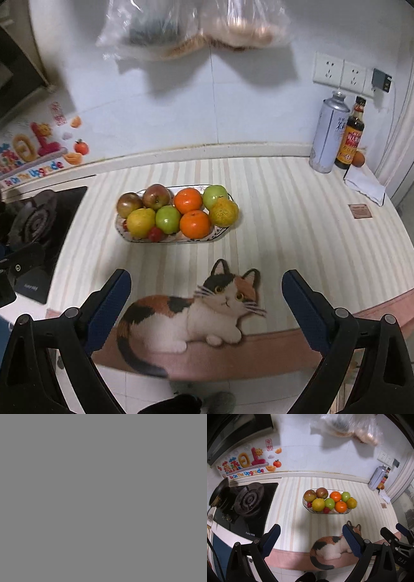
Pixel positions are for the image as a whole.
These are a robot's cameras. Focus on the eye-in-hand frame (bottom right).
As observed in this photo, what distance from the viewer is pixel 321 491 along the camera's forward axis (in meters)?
0.396

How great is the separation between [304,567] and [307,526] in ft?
0.631

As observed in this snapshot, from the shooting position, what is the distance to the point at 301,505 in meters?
0.423

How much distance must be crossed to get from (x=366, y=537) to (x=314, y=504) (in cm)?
34.4

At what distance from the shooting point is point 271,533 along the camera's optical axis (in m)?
0.086

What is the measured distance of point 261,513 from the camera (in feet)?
1.232

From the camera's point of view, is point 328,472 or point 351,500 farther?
point 328,472

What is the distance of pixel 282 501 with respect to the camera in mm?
430

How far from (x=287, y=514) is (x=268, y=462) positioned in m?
0.383

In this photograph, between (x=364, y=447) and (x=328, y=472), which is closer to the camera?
(x=364, y=447)

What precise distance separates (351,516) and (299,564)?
360mm

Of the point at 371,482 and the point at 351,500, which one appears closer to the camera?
the point at 351,500

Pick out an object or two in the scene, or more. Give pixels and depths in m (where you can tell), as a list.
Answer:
- gas stove (248, 499): 0.405 m
- white oval plate (310, 510): 0.379 m
- pan (218, 491)
- cat-shaped mat (331, 548): 0.302 m

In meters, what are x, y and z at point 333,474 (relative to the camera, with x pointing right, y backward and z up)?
(0.165, -0.535, 0.196)

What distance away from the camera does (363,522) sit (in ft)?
1.225

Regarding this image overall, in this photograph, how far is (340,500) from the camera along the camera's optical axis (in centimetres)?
43.2

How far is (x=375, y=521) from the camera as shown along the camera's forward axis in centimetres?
37.3

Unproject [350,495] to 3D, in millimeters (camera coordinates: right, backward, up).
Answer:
(264, -480, 42)
